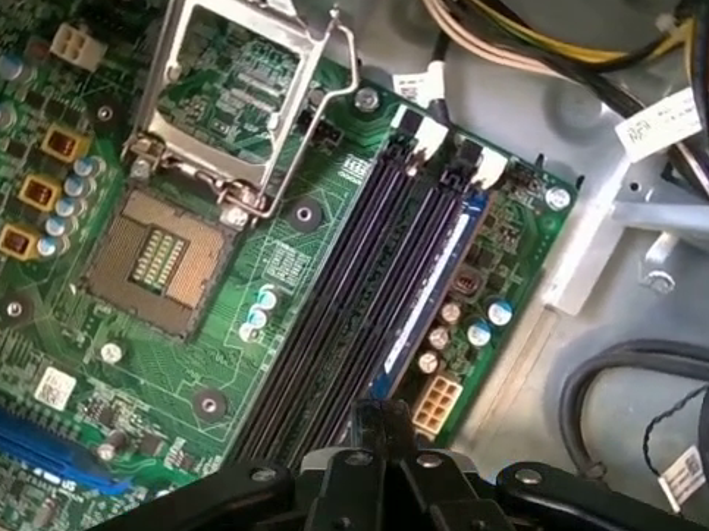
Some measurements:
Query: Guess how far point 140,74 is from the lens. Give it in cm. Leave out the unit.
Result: 19
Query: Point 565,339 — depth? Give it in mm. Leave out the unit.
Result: 219
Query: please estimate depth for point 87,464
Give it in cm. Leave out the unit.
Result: 20
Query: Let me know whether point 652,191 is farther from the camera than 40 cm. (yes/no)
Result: no
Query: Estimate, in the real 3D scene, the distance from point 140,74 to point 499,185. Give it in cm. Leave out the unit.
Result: 12
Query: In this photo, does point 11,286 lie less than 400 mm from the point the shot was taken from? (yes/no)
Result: yes
